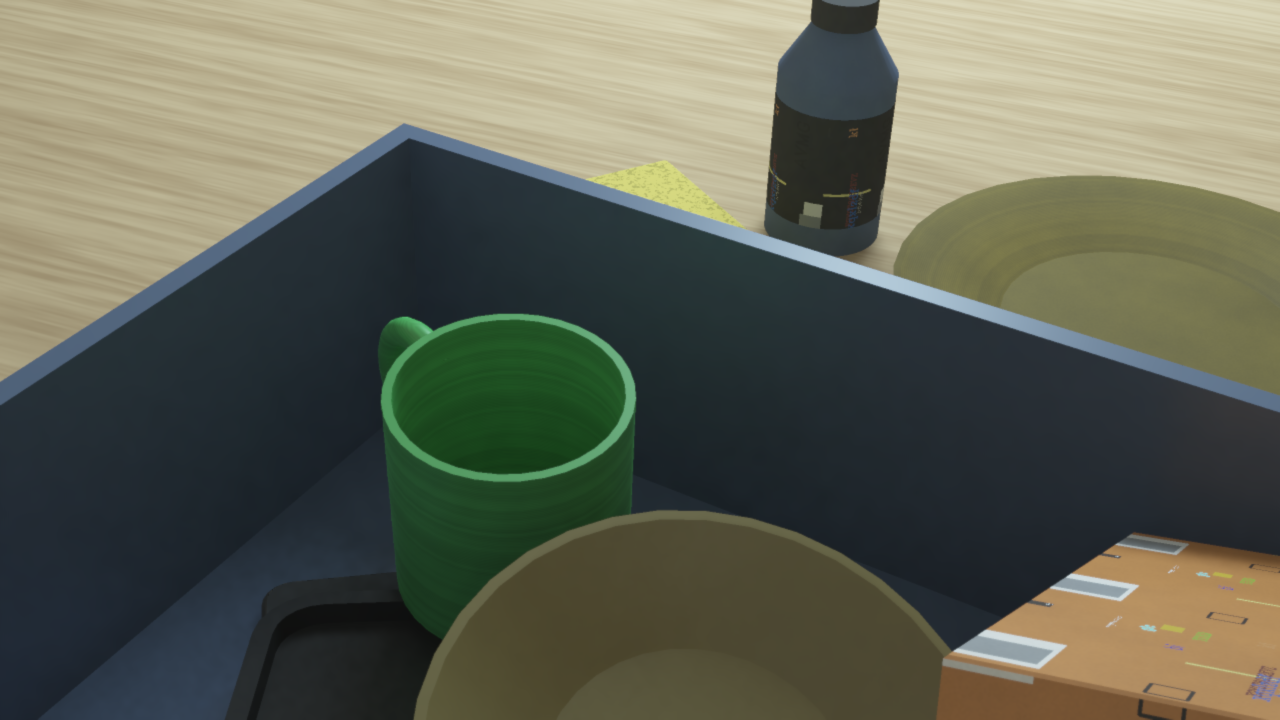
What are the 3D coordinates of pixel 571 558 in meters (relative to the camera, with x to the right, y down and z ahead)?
(-0.019, 0.054, 0.454)

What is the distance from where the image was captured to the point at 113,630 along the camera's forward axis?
0.550 m

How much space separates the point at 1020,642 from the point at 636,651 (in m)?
0.136

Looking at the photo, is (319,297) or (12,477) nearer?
(12,477)

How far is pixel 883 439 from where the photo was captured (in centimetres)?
57.0

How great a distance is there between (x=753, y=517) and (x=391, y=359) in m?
0.151

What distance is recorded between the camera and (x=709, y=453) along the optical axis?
0.615 meters

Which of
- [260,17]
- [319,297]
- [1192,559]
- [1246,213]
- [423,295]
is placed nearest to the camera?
[1192,559]

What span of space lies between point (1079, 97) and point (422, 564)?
1.857 ft

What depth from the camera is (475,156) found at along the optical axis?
60.2cm

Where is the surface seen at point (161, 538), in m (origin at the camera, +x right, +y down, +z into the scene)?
(-0.161, 0.060, 0.557)

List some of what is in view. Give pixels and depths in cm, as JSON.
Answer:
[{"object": "mug", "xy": [497, 425], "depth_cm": 56.3}]

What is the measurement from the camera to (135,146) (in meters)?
0.850

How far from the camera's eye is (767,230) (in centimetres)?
79.9

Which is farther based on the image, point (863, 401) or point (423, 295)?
point (423, 295)

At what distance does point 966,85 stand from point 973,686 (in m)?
0.662

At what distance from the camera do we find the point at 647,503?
0.627 m

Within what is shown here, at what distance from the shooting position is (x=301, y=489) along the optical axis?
623 millimetres
